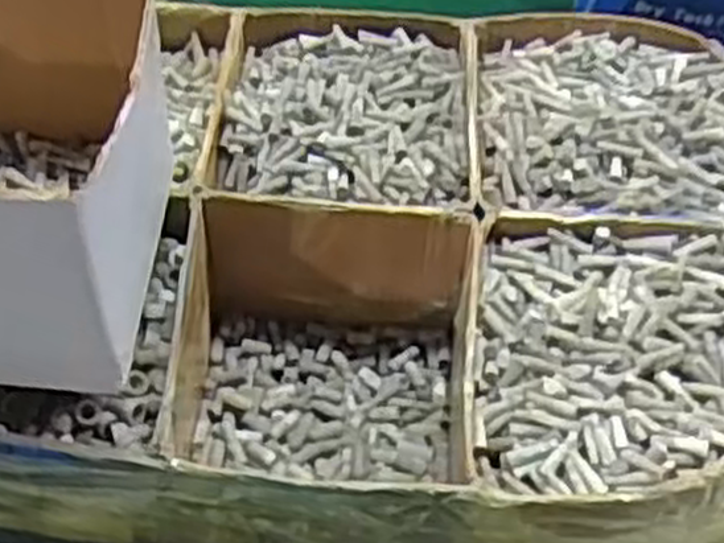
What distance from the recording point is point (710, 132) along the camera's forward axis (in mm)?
510

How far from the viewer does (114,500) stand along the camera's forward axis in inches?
16.70

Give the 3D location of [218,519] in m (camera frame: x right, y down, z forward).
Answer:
(-0.059, 0.102, 0.428)

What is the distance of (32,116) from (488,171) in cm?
20.9

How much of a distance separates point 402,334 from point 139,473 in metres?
0.176

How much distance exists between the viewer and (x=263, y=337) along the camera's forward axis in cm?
53.2

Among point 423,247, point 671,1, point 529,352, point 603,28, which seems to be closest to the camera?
point 529,352

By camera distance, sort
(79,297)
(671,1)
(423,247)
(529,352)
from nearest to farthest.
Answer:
(79,297) → (529,352) → (423,247) → (671,1)

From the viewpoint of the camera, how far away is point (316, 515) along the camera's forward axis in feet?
1.358

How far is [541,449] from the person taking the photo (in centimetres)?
41.5

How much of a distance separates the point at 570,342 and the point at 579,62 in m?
0.171

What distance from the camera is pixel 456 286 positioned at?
1.663ft

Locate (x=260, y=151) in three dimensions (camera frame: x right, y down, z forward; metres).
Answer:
(-0.049, -0.058, 0.507)

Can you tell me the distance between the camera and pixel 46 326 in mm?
377

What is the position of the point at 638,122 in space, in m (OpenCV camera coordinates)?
(0.128, -0.069, 0.509)

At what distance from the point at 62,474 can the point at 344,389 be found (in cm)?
16.1

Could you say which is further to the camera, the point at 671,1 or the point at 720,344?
the point at 671,1

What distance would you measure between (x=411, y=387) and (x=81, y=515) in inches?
6.68

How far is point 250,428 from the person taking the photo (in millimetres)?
495

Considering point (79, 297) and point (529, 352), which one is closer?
point (79, 297)

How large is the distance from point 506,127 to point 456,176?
3.3 centimetres

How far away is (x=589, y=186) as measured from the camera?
48.8 centimetres

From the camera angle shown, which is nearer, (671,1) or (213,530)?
(213,530)
